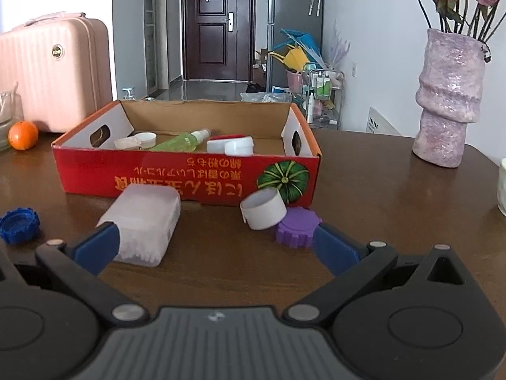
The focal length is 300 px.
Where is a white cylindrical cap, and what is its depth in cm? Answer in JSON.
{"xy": [263, 208], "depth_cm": 29.1}
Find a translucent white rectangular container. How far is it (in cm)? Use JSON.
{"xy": [144, 222], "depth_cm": 26.0}
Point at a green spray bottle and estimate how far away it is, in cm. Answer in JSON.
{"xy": [183, 141], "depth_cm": 46.3}
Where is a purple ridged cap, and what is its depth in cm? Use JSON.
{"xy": [297, 226], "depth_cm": 29.0}
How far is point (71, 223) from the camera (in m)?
0.315
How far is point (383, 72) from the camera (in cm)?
122.8
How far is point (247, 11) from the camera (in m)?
4.282
